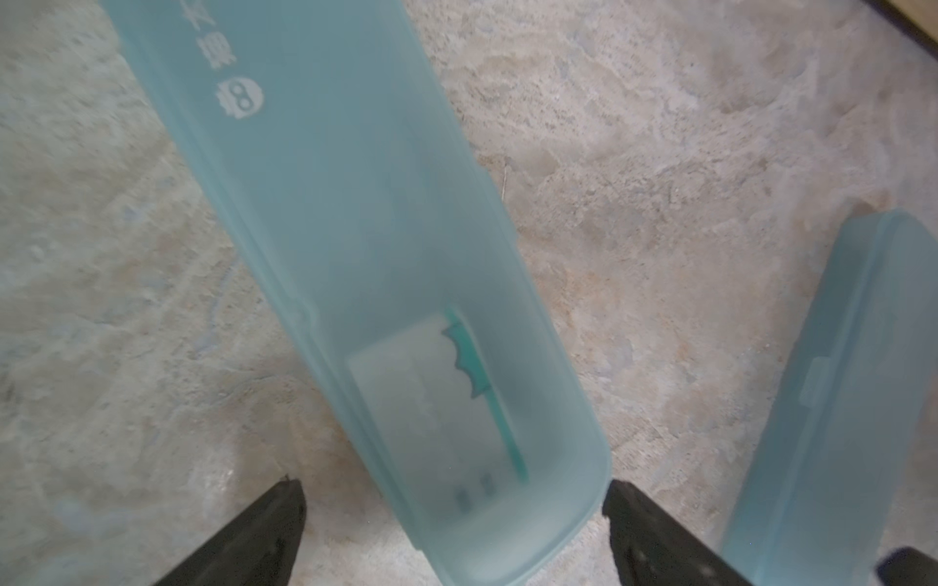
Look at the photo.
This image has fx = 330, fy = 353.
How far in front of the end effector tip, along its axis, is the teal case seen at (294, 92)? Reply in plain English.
Depth-wise, along the approach, the teal case seen at (294, 92) lies in front of the fingers by 0.060 meters.

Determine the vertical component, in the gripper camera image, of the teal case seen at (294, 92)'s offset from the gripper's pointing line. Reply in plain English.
Aligning the fingers with the teal case seen at (294, 92), as seen in the wrist camera, takes a vertical move of 0.098 meters up.

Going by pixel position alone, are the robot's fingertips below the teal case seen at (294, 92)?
Yes.

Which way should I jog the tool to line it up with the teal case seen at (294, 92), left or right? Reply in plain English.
From the hand's current position, the teal case seen at (294, 92) is to the left.

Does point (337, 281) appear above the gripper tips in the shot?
Yes.

